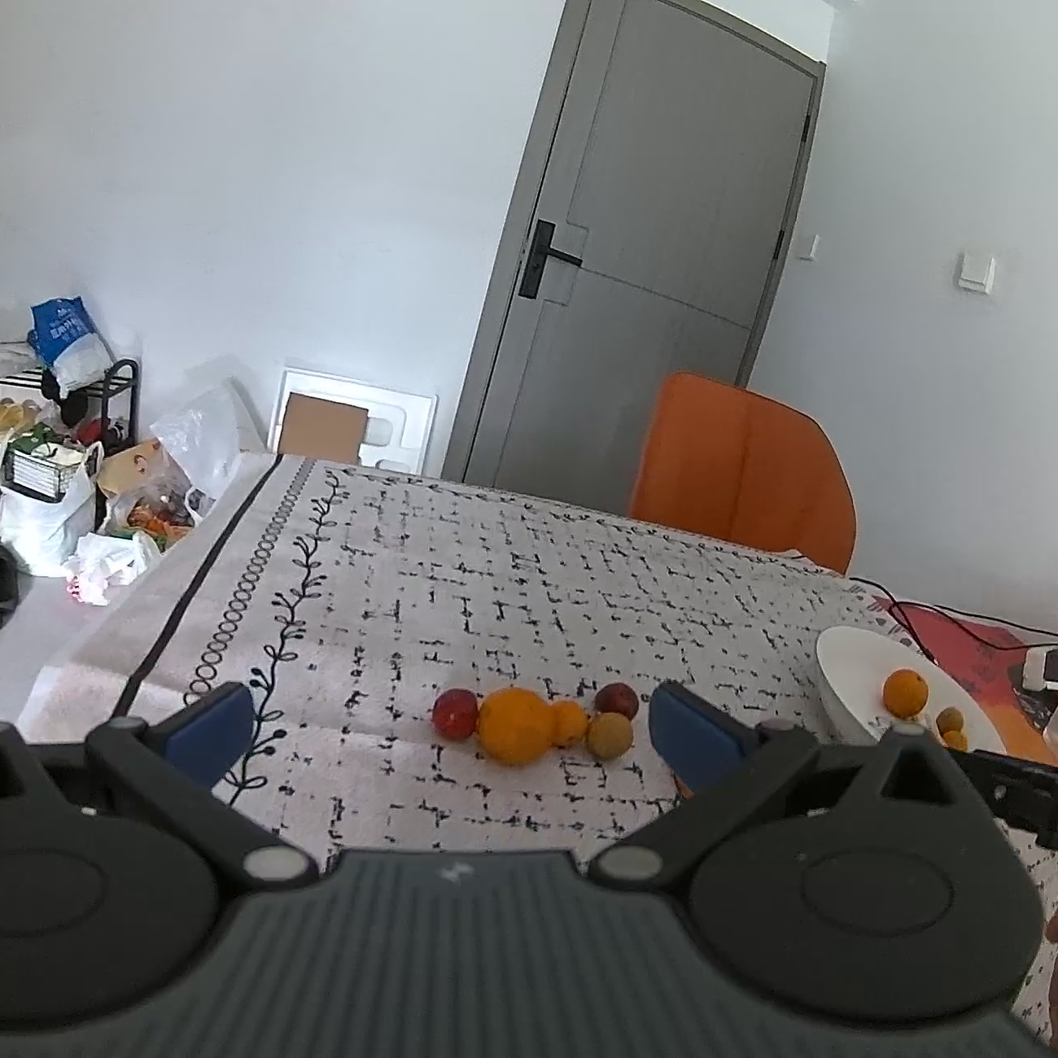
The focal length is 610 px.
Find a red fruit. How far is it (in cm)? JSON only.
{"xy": [458, 706], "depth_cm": 28.8}
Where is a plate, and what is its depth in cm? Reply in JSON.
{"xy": [856, 659], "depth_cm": 42.1}
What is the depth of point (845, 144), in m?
1.239
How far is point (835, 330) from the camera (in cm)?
135.2
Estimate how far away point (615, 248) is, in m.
1.596
